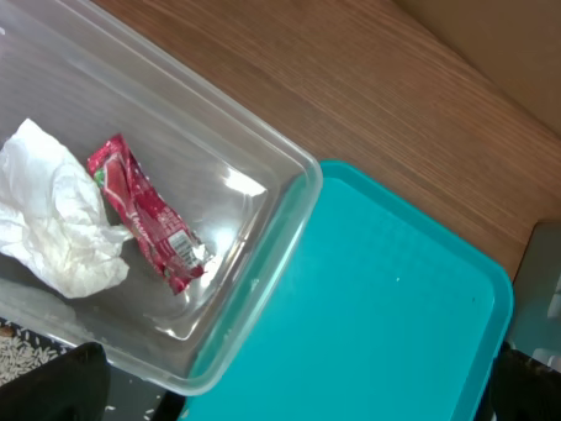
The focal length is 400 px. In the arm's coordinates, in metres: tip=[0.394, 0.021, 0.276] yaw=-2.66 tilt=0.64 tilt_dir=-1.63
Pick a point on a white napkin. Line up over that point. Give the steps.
White napkin: pixel (36, 215)
Where the gripper would land: (187, 285)
Error right in the picture ~ -0.111 m
Error up in the picture ~ 0.053 m
Picture right, in the arm's axes = (cos(yaw), sin(yaw)) = (cos(-2.66), sin(-2.66)) = (-0.886, -0.463)
Picture up, in the arm's axes = (-sin(yaw), cos(yaw)) = (0.463, -0.886)
Move = error right * picture right + error up * picture up = -0.111 * (-0.886, -0.463) + 0.053 * (0.463, -0.886) = (0.123, 0.004) m
New position = tip + move = (0.394, 0.021) + (0.123, 0.004) = (0.517, 0.025) m
Distance to move = sqrt(0.123**2 + 0.004**2) = 0.123 m
Lined up before moving (within 0.02 m)? 0.123 >= 0.02, so no
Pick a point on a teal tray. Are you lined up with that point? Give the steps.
Teal tray: pixel (359, 369)
Where the gripper would land: (187, 285)
Error right in the picture ~ 0.172 m
Error up in the picture ~ -0.088 m
Picture right, in the arm's axes = (cos(yaw), sin(yaw)) = (cos(-2.66), sin(-2.66)) = (-0.886, -0.463)
Picture up, in the arm's axes = (-sin(yaw), cos(yaw)) = (0.463, -0.886)
Move = error right * picture right + error up * picture up = 0.172 * (-0.886, -0.463) + (-0.088) * (0.463, -0.886) = (-0.193, -0.002) m
New position = tip + move = (0.394, 0.021) + (-0.193, -0.002) = (0.201, 0.019) m
Distance to move = sqrt((-0.193)**2 + (-0.002)**2) = 0.193 m
Lined up (within 0.02 m)? 0.193 >= 0.02, so no
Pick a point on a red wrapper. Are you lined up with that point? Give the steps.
Red wrapper: pixel (170, 246)
Where the gripper would land: (187, 285)
Error right in the picture ~ -0.016 m
Error up in the picture ~ 0.033 m
Picture right, in the arm's axes = (cos(yaw), sin(yaw)) = (cos(-2.66), sin(-2.66)) = (-0.886, -0.463)
Picture up, in the arm's axes = (-sin(yaw), cos(yaw)) = (0.463, -0.886)
Move = error right * picture right + error up * picture up = -0.016 * (-0.886, -0.463) + 0.033 * (0.463, -0.886) = (0.029, -0.022) m
New position = tip + move = (0.394, 0.021) + (0.029, -0.022) = (0.423, -0.001) m
Distance to move = sqrt(0.029**2 + (-0.022)**2) = 0.036 m
Lined up (within 0.02 m)? 0.036 >= 0.02, so no
